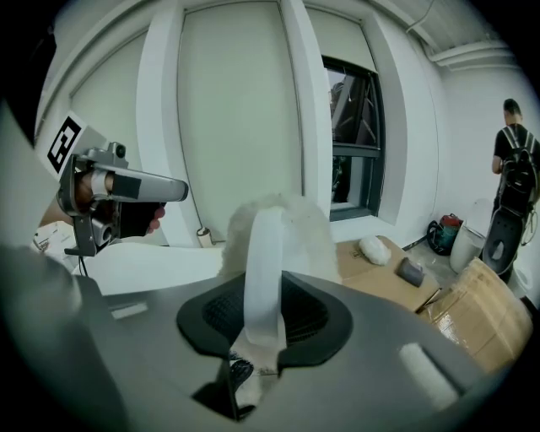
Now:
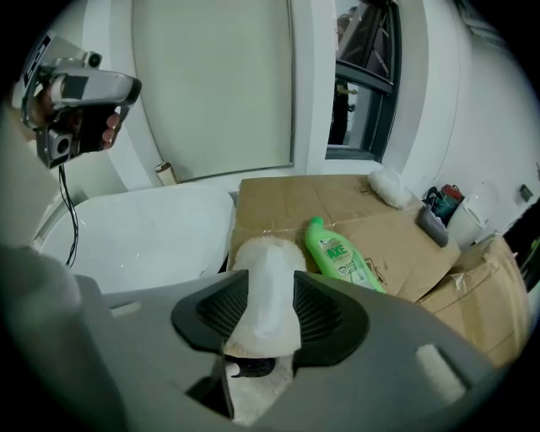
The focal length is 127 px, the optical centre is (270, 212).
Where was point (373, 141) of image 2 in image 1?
[368, 199]
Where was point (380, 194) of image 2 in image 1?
[367, 256]
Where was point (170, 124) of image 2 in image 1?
[211, 198]
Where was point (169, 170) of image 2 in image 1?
[208, 234]
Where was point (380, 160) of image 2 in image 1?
[376, 214]
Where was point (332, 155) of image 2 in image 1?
[335, 217]
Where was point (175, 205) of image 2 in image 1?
[216, 265]
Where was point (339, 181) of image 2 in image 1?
[338, 249]
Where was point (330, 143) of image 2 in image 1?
[333, 204]
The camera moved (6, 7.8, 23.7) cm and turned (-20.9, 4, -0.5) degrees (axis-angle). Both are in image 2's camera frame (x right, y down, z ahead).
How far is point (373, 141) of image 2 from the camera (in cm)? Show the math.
In image 1: (368, 199)
Lens distortion: too large to triangulate
Depth by eye ≈ 86.3 cm
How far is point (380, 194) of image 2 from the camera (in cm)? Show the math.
In image 1: (367, 256)
Lens distortion: too large to triangulate
Depth by eye ≈ 35.6 cm
